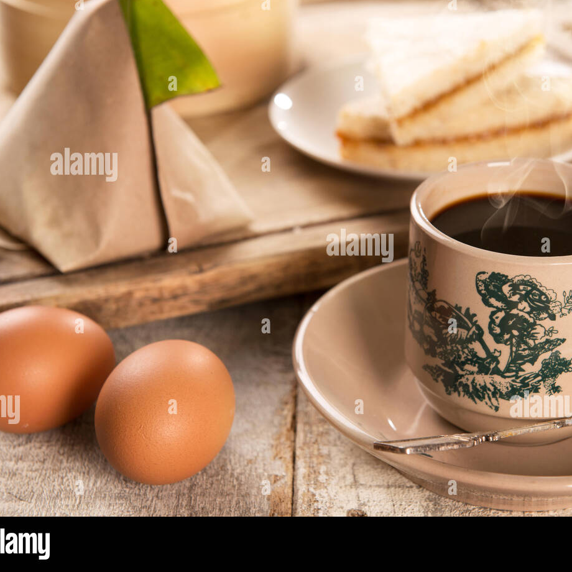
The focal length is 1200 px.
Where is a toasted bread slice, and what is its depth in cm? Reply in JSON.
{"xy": [474, 145], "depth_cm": 52.2}
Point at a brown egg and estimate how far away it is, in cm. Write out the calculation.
Location: (165, 411)
Edge pixels: (118, 471), (211, 351)
Size in pixels = √((211 − 118)² + (471 − 351)²) = 152 px
True size ≈ 4.7 cm
Depth = focal length × true size / size in pixels = 1200 × 4.7 / 152 = 37.1 cm
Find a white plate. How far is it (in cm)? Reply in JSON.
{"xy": [336, 89], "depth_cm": 58.9}
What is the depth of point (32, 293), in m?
0.431
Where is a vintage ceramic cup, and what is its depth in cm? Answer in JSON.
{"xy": [541, 305], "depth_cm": 35.3}
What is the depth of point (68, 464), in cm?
39.6
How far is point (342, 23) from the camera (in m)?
0.700
